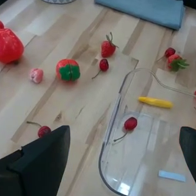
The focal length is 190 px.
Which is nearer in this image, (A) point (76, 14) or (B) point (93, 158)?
(B) point (93, 158)

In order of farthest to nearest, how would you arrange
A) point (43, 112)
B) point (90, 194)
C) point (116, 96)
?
point (116, 96), point (43, 112), point (90, 194)

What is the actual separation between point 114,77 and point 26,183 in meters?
0.341

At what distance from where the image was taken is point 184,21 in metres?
0.512

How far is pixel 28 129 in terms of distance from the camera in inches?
12.63

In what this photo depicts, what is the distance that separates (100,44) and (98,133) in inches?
8.42

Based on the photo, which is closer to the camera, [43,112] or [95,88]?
[43,112]

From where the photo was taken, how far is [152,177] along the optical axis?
0.964 ft

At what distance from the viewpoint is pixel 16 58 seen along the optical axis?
368 millimetres

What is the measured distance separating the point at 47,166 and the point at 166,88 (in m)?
0.354

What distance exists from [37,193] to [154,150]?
279mm

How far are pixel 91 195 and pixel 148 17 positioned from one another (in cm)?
43.6

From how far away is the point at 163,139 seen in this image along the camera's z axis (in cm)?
32.8

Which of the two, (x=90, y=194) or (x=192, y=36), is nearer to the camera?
(x=90, y=194)

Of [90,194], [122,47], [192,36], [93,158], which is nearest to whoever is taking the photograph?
[90,194]

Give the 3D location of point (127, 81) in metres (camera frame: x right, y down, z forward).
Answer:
(0.062, -0.034, 0.389)

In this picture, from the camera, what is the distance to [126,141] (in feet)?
1.055

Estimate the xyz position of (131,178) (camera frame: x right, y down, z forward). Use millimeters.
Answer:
(52, 125, 291)

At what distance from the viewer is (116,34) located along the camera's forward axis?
46.0cm

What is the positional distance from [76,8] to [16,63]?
22.2cm

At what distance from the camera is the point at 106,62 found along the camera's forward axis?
1.266 ft

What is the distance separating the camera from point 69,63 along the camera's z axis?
34.7 cm

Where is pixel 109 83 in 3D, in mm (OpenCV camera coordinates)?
(24, -29, 382)
